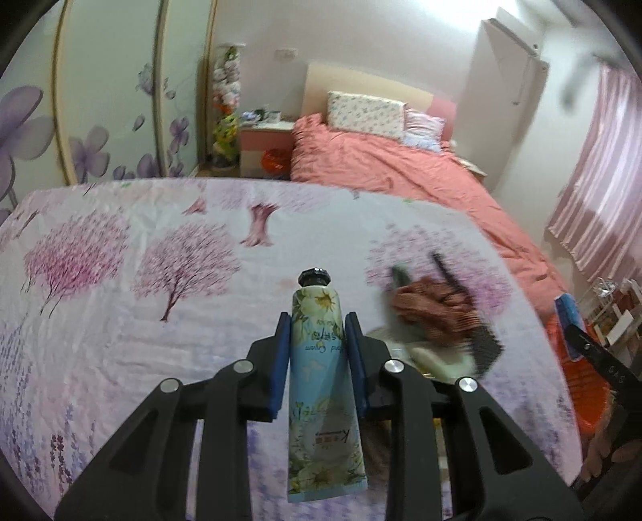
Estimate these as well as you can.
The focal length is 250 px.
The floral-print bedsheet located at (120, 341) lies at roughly 16.4 cm from the camera.
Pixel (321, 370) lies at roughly 9.9 cm from the camera.
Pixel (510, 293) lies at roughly 30.6 cm from the camera.
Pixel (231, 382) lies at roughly 6.7 cm from the camera.
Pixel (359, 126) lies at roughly 174.1 cm from the camera.
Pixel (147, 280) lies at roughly 21.9 cm from the camera.
